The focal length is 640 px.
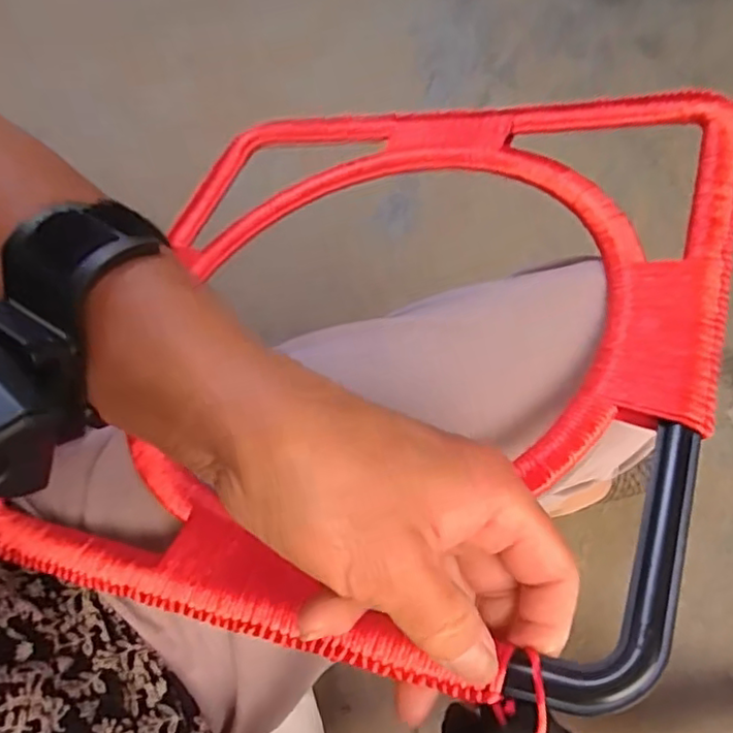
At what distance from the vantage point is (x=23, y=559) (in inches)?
11.88

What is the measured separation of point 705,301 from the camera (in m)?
0.272

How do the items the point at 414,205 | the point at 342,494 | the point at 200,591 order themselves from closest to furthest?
the point at 342,494, the point at 200,591, the point at 414,205

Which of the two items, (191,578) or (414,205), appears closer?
(191,578)

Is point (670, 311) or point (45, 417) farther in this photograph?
point (670, 311)

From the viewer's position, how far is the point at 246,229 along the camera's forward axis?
444mm

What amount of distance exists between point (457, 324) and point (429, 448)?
0.125 meters

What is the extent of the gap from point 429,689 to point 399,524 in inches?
3.05

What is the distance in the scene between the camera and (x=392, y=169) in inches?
16.71

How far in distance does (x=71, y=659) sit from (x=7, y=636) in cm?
3.5

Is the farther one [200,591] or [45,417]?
[200,591]

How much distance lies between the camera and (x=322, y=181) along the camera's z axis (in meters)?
0.439

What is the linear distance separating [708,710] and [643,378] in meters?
0.624

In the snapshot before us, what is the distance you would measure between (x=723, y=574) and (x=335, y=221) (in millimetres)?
742

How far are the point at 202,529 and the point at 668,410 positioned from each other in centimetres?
20.4

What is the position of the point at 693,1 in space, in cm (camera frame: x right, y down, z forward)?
(52.8, -57.7, 106.0)

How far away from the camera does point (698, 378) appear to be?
0.824ft

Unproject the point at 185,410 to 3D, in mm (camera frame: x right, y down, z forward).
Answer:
(-51, 14, 189)

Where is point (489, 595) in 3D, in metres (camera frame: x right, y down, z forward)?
(0.046, 0.085, 0.227)

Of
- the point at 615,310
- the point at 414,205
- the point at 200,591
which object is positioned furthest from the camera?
the point at 414,205

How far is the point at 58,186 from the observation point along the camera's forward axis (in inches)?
9.02

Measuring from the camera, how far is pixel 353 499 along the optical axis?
0.176 m

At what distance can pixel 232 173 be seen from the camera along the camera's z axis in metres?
0.484
